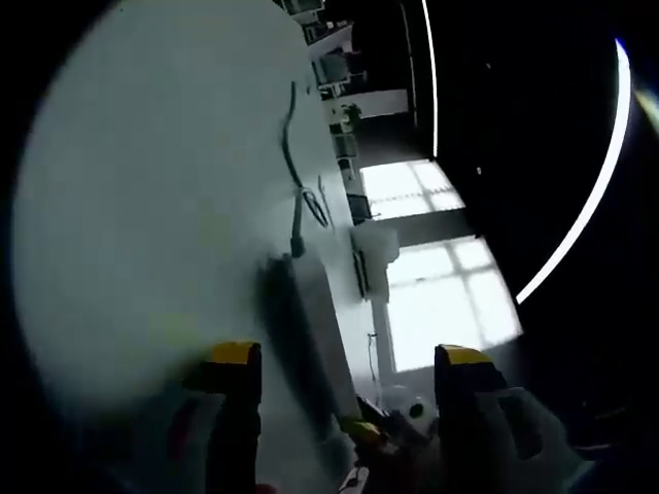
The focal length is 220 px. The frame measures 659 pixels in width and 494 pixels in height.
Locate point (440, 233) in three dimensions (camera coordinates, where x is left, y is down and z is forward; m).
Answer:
(-1.500, -0.214, 3.157)

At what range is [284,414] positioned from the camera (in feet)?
0.418

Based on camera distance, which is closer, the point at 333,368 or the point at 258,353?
the point at 258,353

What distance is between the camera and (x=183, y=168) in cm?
8.2

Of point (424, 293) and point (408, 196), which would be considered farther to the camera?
point (408, 196)

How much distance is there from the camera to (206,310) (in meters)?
0.088

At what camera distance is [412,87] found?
157.97 inches

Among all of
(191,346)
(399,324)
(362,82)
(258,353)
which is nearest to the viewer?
(191,346)

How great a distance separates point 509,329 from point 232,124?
325.8 centimetres

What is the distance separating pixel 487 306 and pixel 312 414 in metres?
3.008

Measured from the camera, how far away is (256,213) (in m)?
0.163

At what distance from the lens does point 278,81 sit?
0.246 metres

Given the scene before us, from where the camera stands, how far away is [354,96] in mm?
4361

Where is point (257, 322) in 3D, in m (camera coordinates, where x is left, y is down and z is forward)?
(0.060, 0.052, 0.135)

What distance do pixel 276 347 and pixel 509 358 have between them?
10.295ft

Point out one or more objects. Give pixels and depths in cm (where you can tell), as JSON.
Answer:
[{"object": "power strip", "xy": [314, 329], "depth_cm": 15.9}, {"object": "table", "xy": [144, 206]}]

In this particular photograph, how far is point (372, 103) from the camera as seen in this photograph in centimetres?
452.4

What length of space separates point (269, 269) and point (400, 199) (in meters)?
3.961
